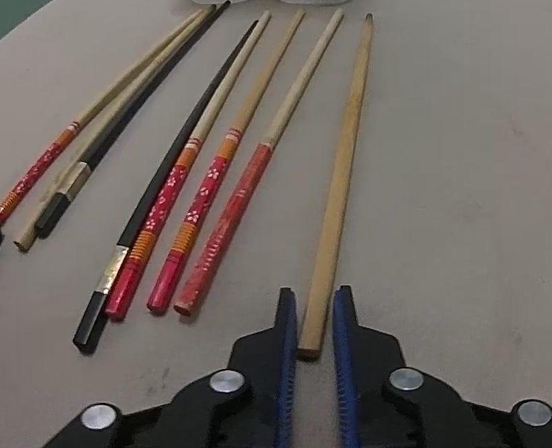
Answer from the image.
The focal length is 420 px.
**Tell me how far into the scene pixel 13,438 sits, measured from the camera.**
about 10.3 centimetres

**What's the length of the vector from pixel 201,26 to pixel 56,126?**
about 12.5 centimetres

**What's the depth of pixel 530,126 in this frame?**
about 16.7 centimetres

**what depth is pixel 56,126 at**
about 21.2 centimetres

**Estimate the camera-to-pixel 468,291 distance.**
about 12.1 centimetres

